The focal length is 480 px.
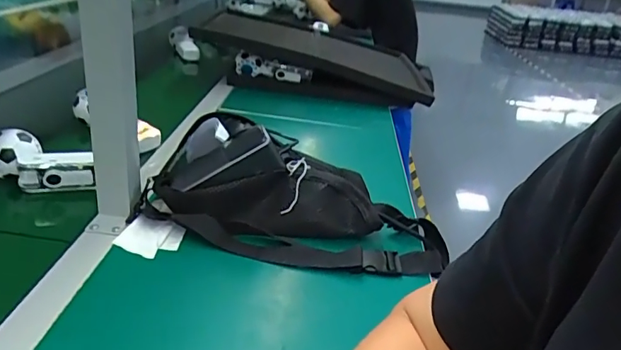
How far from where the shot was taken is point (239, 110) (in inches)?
37.76

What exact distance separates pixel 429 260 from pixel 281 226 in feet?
0.568

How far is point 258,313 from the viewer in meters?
0.458

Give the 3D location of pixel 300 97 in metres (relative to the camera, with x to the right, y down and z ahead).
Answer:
(-0.024, -0.182, 1.139)

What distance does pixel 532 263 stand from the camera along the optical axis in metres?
0.238

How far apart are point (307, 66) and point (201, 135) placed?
21.76 inches

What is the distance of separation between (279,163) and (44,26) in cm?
213.1

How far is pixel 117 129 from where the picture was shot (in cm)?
55.1

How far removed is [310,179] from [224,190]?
101mm

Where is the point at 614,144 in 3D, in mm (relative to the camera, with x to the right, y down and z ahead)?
(134, -13, 214)

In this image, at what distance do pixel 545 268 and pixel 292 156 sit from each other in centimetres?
39.2

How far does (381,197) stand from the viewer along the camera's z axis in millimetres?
1264

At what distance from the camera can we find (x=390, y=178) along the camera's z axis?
1237mm

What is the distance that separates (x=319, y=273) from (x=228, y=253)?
10.2cm

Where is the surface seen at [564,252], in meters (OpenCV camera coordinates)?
(0.116, 0.035, 0.220)

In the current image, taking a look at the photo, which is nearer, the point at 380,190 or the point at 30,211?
the point at 30,211

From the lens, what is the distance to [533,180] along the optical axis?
0.880 ft

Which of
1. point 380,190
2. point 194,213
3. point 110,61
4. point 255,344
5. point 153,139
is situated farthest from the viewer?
point 380,190

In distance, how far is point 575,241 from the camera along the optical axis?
216mm

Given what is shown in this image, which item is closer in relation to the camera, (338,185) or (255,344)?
(255,344)

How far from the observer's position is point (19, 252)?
527mm

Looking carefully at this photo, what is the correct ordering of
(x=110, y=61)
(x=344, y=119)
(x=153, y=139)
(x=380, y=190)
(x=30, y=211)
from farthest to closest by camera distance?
(x=380, y=190), (x=344, y=119), (x=153, y=139), (x=30, y=211), (x=110, y=61)
